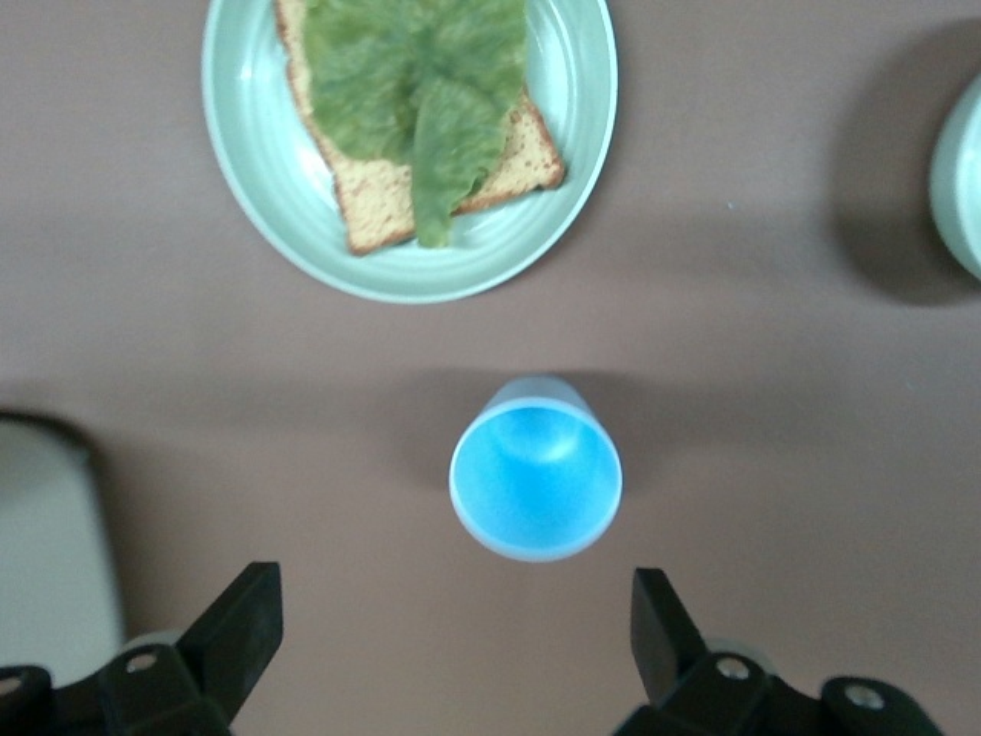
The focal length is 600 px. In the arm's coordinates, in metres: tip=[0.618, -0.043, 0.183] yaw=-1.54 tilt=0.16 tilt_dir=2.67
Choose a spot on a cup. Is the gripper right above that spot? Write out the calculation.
Cup: pixel (537, 476)
Spot straight below the gripper: (501, 410)
Error right in the image ≈ 0.020 m
Error up in the image ≈ -0.037 m
Image right, in the arm's axes = (cos(yaw), sin(yaw)) = (cos(-1.54), sin(-1.54)) = (0.031, -1.000)
Image up, in the arm's axes = (-sin(yaw), cos(yaw)) = (1.000, 0.031)
Move = error right × image right + error up × image up = 0.020 × (0.031, -1.000) + (-0.037) × (1.000, 0.031) = (-0.036, -0.021) m
New position = tip + move = (0.618, -0.043) + (-0.036, -0.021) = (0.582, -0.064) m
Length of the move = √((-0.036)² + (-0.021)²) = 0.042 m
Lined up (within 0.02 m)? 0.042 ≥ 0.02, so no
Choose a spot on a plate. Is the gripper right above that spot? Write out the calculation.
Plate: pixel (273, 169)
Spot straight below the gripper: (501, 410)
Error right in the image ≈ -0.114 m
Error up in the image ≈ 0.135 m
Image right, in the arm's axes = (cos(yaw), sin(yaw)) = (cos(-1.54), sin(-1.54)) = (0.031, -1.000)
Image up, in the arm's axes = (-sin(yaw), cos(yaw)) = (1.000, 0.031)
Move = error right × image right + error up × image up = -0.114 × (0.031, -1.000) + 0.135 × (1.000, 0.031) = (0.131, 0.118) m
New position = tip + move = (0.618, -0.043) + (0.131, 0.118) = (0.749, 0.075) m
Length of the move = √(0.131² + 0.118²) = 0.176 m
Lined up (within 0.02 m)? 0.176 ≥ 0.02, so no
